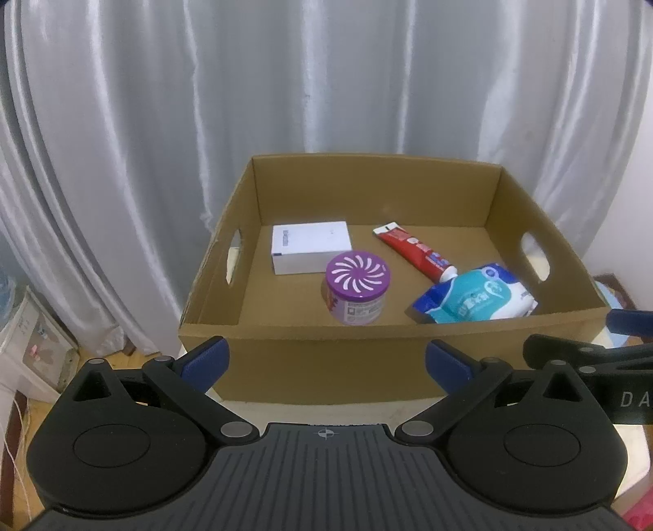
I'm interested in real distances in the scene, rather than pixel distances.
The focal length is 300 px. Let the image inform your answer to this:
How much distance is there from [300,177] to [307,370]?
25.2cm

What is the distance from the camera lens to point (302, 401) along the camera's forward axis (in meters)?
0.246

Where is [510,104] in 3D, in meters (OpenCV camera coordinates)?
(0.316, -0.292, 0.392)

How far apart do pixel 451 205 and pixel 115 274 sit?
612 mm

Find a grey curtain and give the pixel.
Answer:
(286, 82)

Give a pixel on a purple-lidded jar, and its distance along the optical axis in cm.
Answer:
(358, 292), 26.0 cm

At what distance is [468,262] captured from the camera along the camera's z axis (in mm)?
363

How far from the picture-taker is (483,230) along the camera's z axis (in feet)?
1.327

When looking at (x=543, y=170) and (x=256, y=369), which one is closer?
(x=256, y=369)

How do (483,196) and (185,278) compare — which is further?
(185,278)

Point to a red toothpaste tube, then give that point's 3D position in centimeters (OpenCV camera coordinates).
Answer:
(414, 251), at (10.2, -2.5, 34.8)

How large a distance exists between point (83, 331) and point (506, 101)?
4.279 ft

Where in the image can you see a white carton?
(310,247)

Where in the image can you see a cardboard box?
(327, 355)

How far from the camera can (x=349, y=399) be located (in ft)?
0.799

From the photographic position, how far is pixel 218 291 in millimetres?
254

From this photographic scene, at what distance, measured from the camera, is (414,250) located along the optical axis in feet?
1.142

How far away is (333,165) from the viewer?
0.363 meters

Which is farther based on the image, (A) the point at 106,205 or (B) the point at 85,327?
(B) the point at 85,327

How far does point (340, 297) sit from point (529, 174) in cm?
45.7

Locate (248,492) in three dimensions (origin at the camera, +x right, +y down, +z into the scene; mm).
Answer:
(-14, 39, 42)

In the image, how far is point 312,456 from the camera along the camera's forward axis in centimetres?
5.3

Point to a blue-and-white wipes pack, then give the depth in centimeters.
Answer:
(476, 300), 25.3 centimeters
